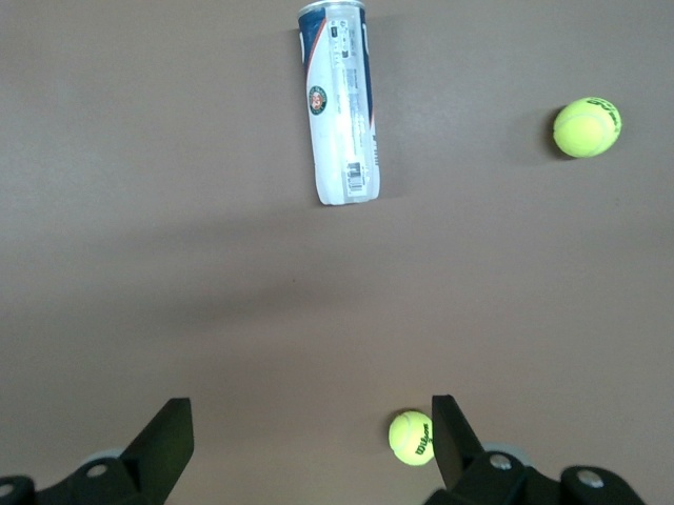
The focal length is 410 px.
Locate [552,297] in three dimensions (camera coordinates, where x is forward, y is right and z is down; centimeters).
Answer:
(54.7, 28.7, 5.8)

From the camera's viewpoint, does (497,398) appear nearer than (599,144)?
No

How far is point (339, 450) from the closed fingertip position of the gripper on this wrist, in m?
0.502

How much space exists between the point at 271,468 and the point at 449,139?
53.9 cm

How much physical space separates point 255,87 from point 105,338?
40.3cm

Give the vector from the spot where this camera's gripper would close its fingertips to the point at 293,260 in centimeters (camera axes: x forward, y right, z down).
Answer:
(37.9, -5.1, -5.1)

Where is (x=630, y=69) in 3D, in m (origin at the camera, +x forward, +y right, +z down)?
(0.481, 0.346, -0.220)

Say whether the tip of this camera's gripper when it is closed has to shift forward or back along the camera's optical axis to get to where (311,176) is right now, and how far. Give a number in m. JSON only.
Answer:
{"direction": "forward", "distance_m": 0.354}

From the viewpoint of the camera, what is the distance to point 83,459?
61.7cm

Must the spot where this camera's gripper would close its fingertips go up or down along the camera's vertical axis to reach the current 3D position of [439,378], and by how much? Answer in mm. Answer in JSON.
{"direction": "down", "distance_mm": 117}

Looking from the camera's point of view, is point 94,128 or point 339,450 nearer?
point 94,128

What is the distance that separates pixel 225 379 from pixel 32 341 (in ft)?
0.921

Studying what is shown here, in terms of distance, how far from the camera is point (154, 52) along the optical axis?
1.598 ft

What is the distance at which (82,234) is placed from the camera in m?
0.539

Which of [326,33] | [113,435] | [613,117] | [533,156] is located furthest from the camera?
[113,435]

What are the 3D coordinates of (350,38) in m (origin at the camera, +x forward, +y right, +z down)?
(0.415, 0.011, -0.221)

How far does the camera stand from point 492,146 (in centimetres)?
50.5

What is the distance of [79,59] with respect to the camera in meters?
0.490

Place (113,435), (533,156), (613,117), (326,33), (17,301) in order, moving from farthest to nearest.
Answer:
1. (113,435)
2. (17,301)
3. (533,156)
4. (613,117)
5. (326,33)

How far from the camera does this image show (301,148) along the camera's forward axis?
0.510 m

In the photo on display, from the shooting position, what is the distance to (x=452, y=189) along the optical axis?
20.40 inches

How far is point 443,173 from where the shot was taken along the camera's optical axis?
51.4 cm

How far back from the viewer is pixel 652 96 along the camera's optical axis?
1.598 feet

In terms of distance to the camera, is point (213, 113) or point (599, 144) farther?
point (213, 113)

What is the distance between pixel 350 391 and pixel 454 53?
0.466 m

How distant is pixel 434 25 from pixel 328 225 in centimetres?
27.0

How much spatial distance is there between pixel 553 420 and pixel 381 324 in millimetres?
294
